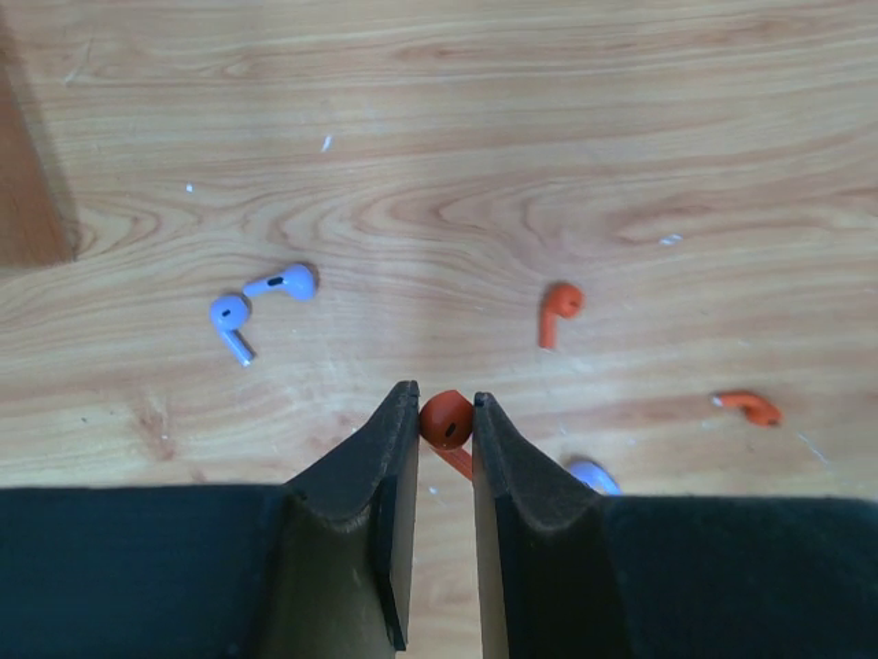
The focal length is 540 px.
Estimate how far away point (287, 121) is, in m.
0.234
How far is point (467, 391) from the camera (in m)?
0.264
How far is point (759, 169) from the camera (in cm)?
25.0
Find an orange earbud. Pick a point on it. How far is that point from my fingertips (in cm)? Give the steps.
Where the fingertips would meet: at (444, 401), depth ≈ 14.9 cm
Orange earbud: at (565, 301), depth ≈ 24.8 cm
Ahead = object depth - fingertip depth = 24.8 - 14.9 = 9.9 cm
Right of the fingertips ≈ 5.5 cm
Down from the fingertips ≈ -3.4 cm
Distance = sqrt(ahead^2 + right^2 + down^2) = sqrt(9.9^2 + 5.5^2 + (-3.4)^2) = 11.8 cm
